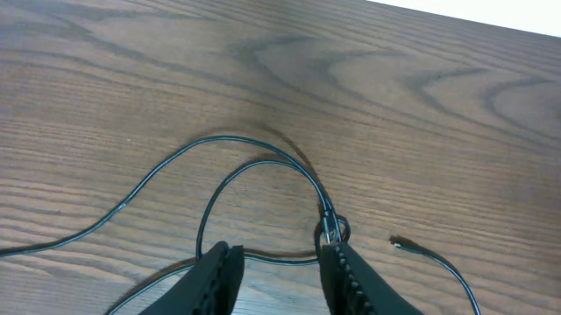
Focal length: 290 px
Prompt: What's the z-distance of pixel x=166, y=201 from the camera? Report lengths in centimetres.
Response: I'd estimate 28.2cm.

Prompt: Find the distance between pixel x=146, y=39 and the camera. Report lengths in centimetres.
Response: Close to 31.2cm.

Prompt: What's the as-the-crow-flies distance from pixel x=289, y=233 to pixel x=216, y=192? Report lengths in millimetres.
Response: Close to 85mm.

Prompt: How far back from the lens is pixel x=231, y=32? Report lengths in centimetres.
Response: 32.3cm from the camera.

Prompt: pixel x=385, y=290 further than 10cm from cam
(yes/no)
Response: no

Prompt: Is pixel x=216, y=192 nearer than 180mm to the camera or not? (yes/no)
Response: no

